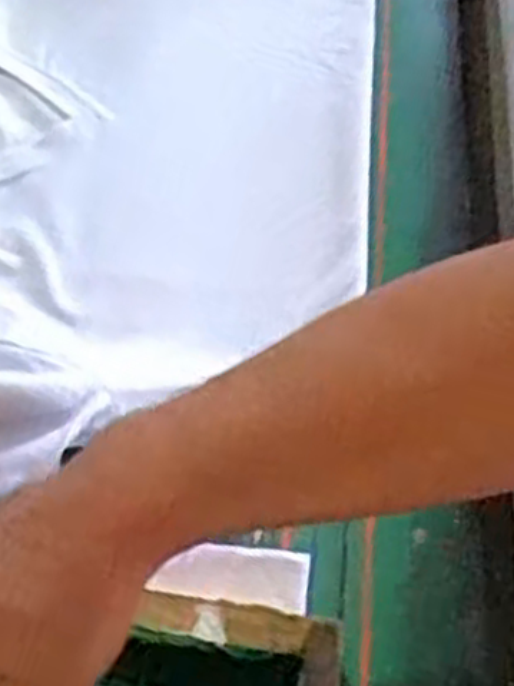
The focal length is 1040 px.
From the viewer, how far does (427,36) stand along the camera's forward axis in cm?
87.7

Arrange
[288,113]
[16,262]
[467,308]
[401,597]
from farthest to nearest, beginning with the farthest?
[288,113] → [16,262] → [401,597] → [467,308]

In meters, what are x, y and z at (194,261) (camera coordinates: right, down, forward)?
(-0.043, -0.056, 0.702)

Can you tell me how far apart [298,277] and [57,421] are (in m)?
0.189

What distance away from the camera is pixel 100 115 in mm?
767

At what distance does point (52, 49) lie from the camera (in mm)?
807

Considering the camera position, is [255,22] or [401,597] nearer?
[401,597]

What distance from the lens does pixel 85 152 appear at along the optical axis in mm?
748

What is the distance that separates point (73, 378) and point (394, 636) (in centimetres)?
23.3

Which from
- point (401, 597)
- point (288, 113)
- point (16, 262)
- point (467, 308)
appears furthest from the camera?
point (288, 113)

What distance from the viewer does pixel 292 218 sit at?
2.378 feet

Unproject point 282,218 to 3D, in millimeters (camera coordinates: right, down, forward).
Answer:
(18, -88, 727)

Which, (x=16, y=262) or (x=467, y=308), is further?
(x=16, y=262)

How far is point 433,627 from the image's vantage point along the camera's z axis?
23.20 inches

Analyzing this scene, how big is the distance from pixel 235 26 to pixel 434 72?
7.10 inches

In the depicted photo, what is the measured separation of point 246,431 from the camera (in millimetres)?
418

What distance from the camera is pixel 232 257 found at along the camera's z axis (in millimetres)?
707

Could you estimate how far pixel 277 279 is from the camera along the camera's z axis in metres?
0.696

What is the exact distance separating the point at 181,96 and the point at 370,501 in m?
0.449

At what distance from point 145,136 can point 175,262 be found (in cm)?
12.3

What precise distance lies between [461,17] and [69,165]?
1.243ft

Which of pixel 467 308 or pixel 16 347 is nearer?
pixel 467 308

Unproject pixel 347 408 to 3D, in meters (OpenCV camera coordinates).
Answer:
(0.035, 0.025, 0.414)
